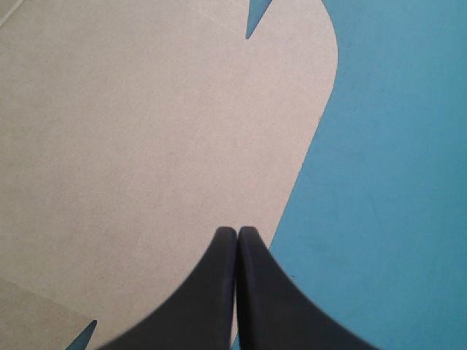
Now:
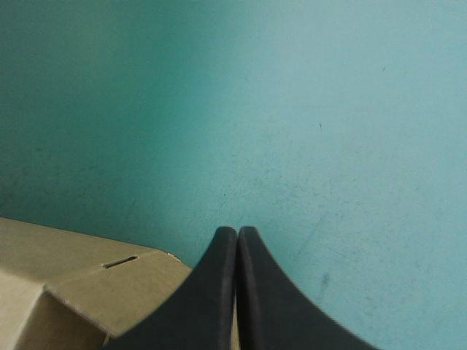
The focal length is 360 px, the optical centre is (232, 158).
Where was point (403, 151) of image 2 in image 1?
out of view
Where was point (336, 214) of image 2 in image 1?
out of view
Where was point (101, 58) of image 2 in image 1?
out of view
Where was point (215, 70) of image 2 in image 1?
out of view
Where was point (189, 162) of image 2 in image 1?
out of view
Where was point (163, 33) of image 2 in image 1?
out of view
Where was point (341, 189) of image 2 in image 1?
out of view
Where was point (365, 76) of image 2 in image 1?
out of view
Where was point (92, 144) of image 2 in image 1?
out of view
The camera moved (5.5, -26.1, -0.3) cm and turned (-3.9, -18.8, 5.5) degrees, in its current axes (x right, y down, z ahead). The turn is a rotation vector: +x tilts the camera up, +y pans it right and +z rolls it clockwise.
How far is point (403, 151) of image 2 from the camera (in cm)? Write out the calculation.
Same point in image 1: out of view, so can't triangulate
Depth ~ 34.6 cm
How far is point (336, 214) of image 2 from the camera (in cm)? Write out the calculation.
Same point in image 1: out of view, so can't triangulate
Depth ~ 33.7 cm
